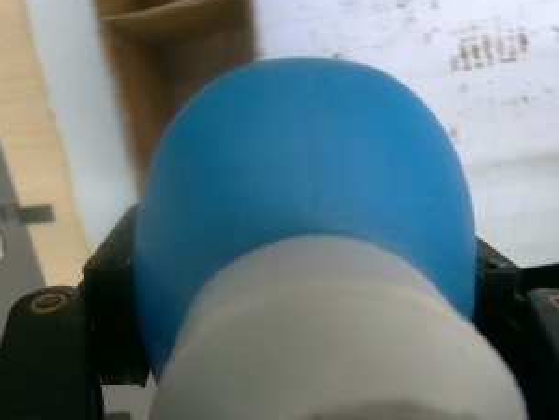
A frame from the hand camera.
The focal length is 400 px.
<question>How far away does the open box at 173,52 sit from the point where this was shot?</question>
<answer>approx. 39.6 cm</answer>
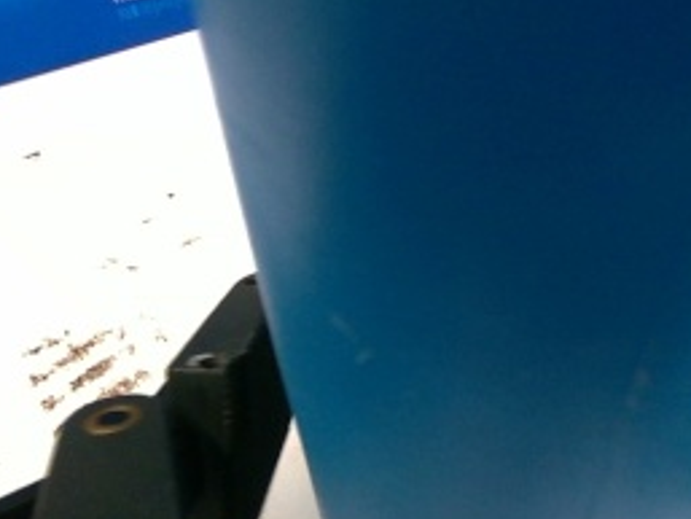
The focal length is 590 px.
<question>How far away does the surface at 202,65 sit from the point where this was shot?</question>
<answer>approx. 33.0 cm</answer>
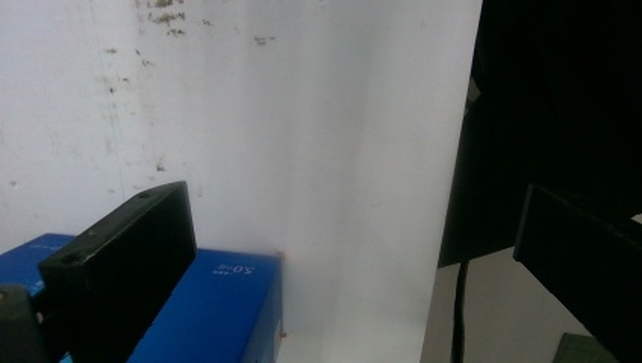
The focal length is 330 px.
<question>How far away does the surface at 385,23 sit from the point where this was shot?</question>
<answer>approx. 24.6 cm</answer>
